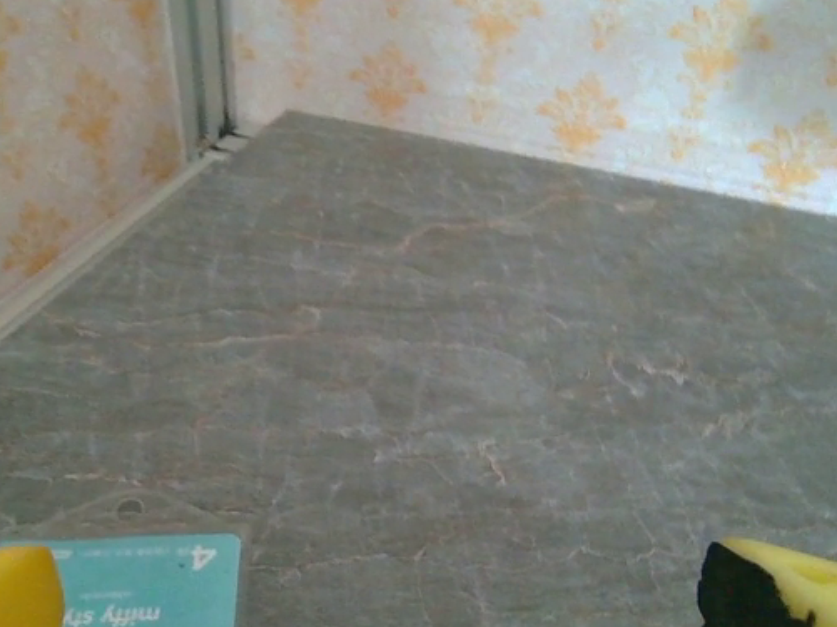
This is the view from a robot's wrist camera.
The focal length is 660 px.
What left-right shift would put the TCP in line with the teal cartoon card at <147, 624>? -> Probably 6.8 centimeters left.
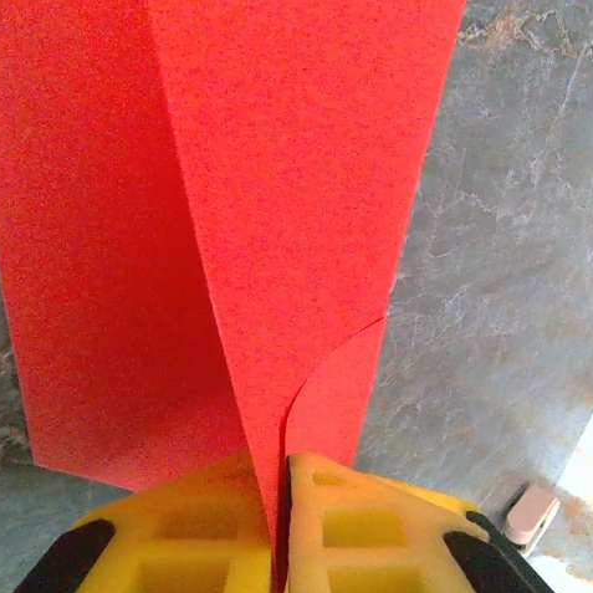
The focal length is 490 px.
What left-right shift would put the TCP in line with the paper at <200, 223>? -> Probably 1.5 centimeters left.
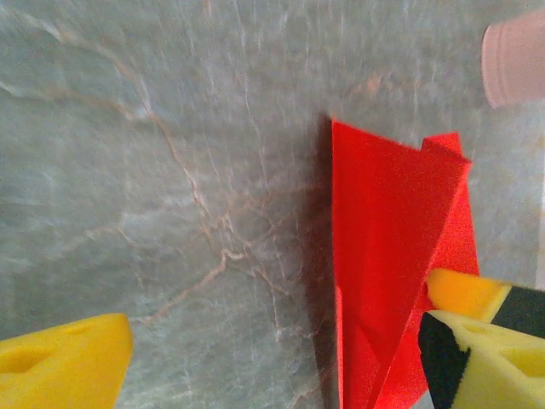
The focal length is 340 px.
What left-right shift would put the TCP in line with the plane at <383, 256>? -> Probably 5.1 centimeters right.
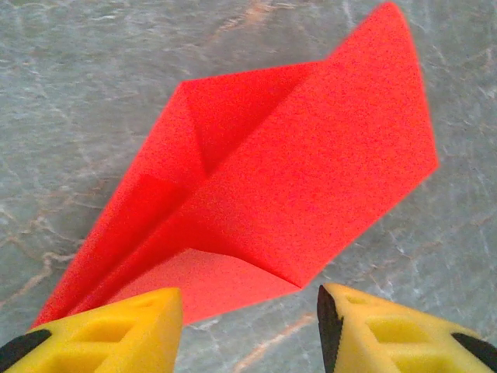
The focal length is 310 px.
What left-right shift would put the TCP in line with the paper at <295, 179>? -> Probably 2.2 centimeters right.
